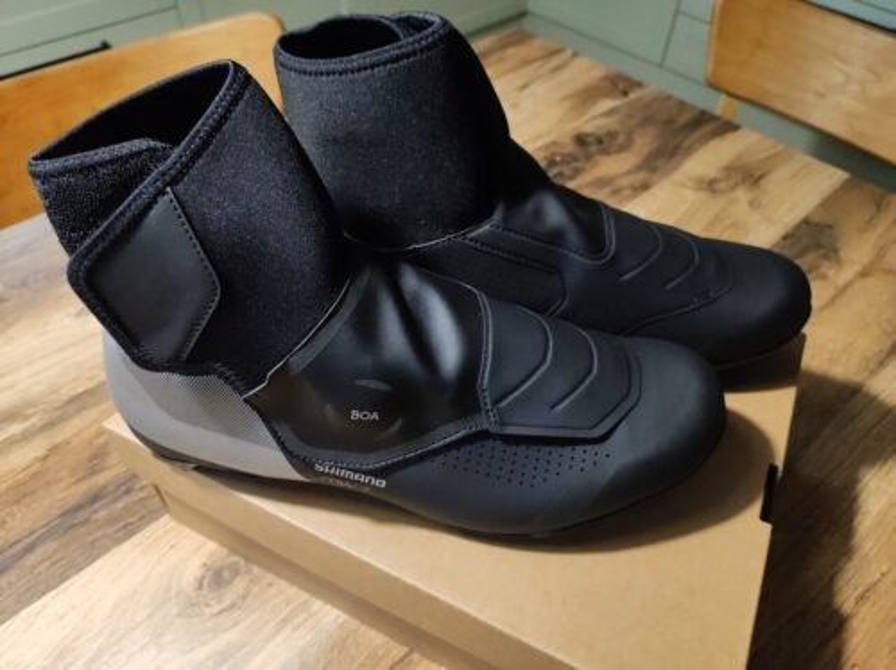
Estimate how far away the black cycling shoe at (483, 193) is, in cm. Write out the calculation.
Opposite edges: (280, 37), (746, 362)
Physical size parallel to the image plane ~ 29.7 cm
Apparent size = sqrt((746 - 280)**2 + (362 - 37)**2) = 568 px
Focal length ~ 650 px
Depth = focal length * physical size / apparent size = 650 * 29.7 / 568 = 34.0 cm
